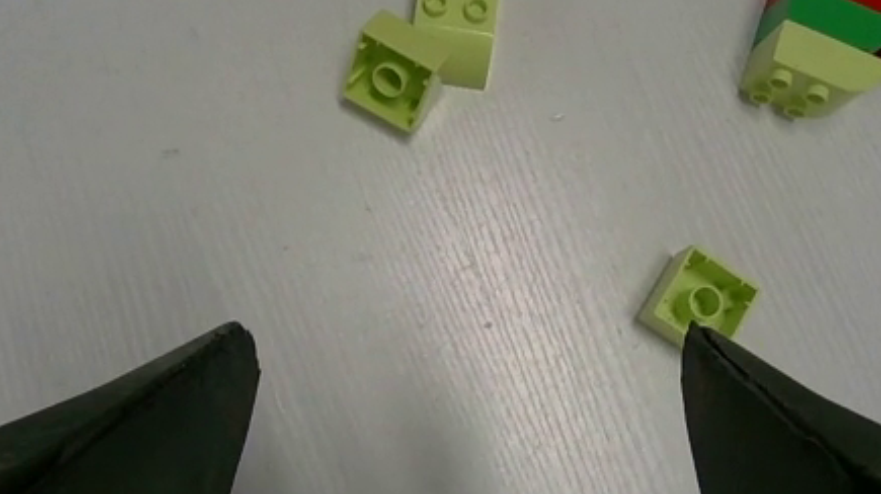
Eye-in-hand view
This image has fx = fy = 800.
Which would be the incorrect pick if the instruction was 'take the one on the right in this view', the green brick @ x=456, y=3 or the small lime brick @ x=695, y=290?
The green brick.
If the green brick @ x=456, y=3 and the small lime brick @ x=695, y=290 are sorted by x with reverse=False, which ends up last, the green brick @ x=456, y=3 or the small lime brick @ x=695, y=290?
The small lime brick.
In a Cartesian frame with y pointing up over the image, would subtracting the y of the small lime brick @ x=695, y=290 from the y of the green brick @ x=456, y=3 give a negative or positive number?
Positive.
